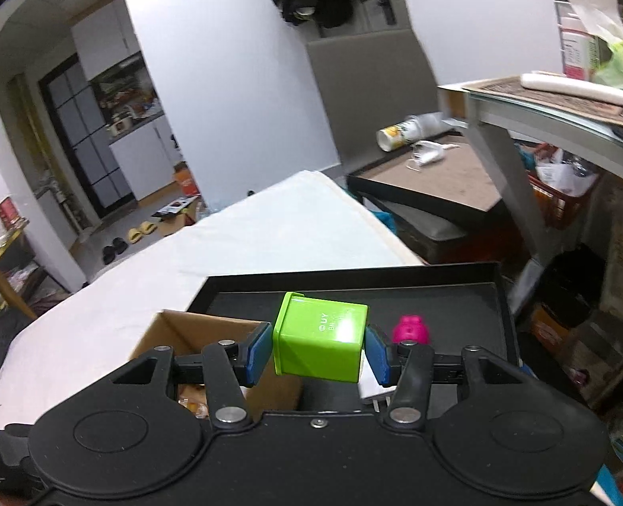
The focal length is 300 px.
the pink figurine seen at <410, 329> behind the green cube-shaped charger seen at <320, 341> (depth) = 0.15 meters.
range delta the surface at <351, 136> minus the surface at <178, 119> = -0.58 meters.
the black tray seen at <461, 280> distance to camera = 0.33 meters.
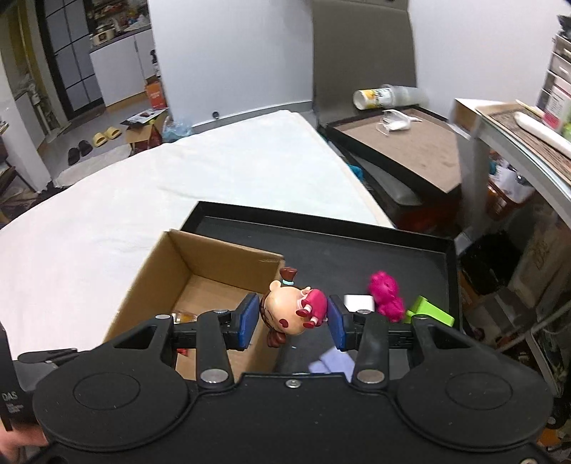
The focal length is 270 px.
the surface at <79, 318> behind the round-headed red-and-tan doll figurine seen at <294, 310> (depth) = 0.20 meters.
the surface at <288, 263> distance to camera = 0.39 meters.
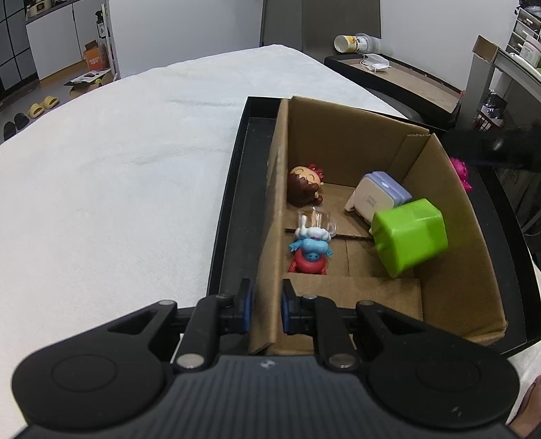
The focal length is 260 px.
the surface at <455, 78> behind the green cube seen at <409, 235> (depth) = 0.46 meters.
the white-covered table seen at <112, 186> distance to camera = 0.28 meters.
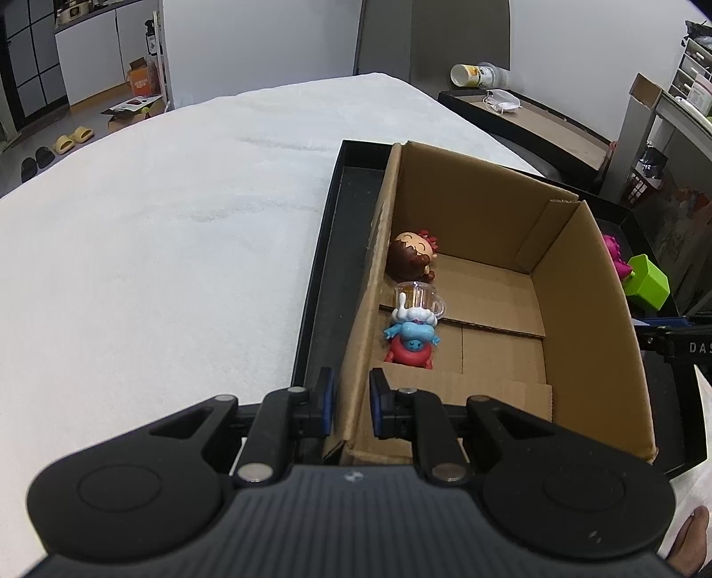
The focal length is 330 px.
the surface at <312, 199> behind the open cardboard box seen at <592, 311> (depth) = 0.15 meters.
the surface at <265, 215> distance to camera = 0.31 meters.
